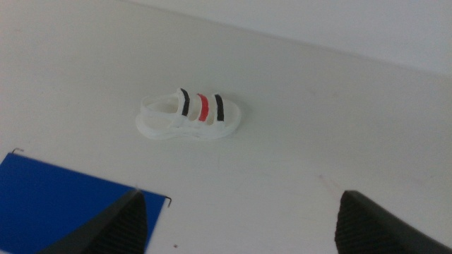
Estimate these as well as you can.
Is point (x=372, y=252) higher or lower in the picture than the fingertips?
lower
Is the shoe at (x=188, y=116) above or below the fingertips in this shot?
above
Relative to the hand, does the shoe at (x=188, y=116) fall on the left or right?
left
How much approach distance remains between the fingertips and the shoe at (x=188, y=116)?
26.8 centimetres
